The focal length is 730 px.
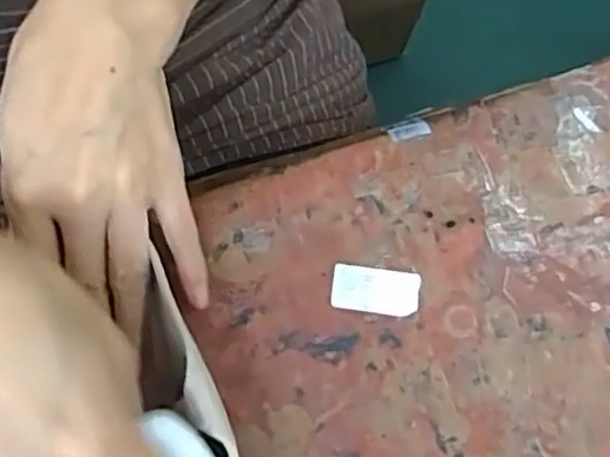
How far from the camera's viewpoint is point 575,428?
339mm

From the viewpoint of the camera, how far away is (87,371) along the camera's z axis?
0.242 meters

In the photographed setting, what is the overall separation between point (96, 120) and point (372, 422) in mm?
179

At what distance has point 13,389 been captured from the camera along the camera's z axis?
23.3cm

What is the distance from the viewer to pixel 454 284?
0.347 metres

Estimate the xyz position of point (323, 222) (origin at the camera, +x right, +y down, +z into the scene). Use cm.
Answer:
(0.9, -0.4, 35.3)

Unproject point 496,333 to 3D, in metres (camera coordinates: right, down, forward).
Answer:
(0.089, 0.048, 0.345)

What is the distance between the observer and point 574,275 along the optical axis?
0.353 meters

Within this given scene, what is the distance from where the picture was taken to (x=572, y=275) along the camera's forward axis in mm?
354

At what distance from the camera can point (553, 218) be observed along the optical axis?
1.175 ft

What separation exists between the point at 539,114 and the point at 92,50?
219 millimetres

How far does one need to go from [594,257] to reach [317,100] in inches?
7.67

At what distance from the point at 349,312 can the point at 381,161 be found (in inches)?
2.96

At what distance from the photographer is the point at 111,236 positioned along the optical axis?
0.997 feet

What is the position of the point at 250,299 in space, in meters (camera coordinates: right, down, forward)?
(-0.025, 0.033, 0.344)

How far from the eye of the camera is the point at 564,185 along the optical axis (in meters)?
0.362
